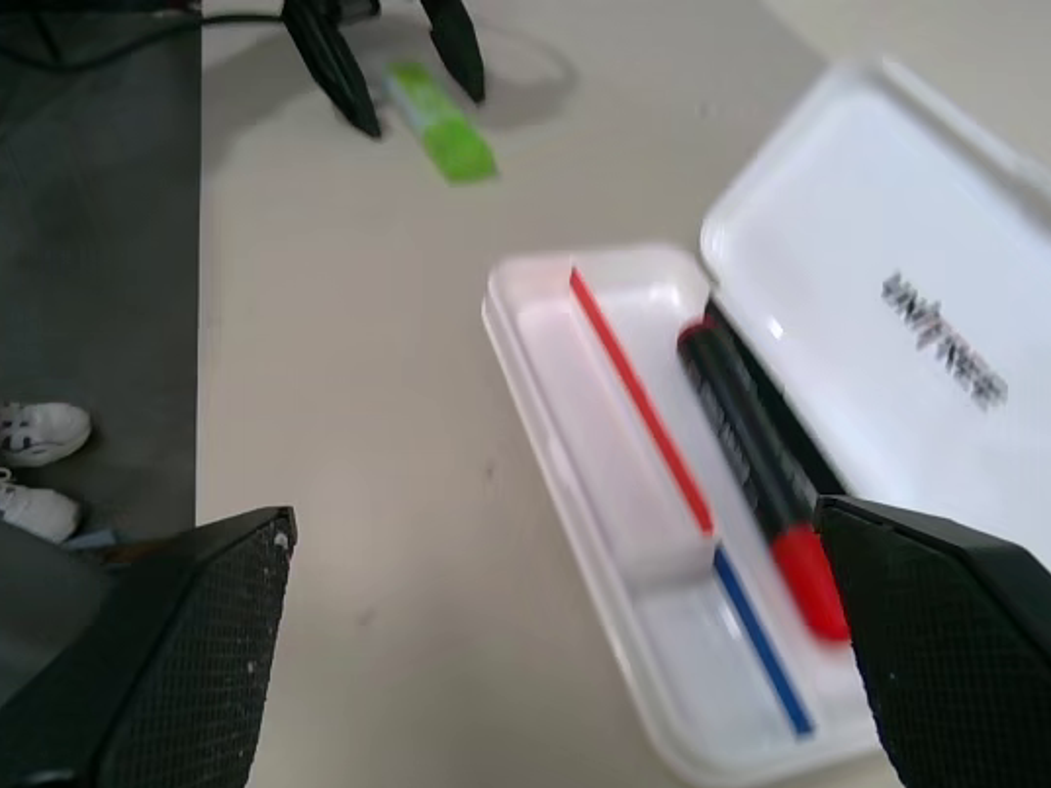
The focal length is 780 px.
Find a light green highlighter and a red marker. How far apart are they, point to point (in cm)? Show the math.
Light green highlighter: pixel (460, 155), depth ≈ 36.8 cm
Red marker: pixel (777, 493), depth ≈ 24.7 cm
Offset across the image ≈ 19.1 cm
Depth offset = 36.8 - 24.7 = 12.1 cm
Total distance = √(offset across the image² + depth offset²) = √(19.1² + 12.1²) = 22.6 cm
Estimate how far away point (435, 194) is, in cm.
35.7
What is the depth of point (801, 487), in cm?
24.7
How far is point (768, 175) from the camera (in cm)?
28.5
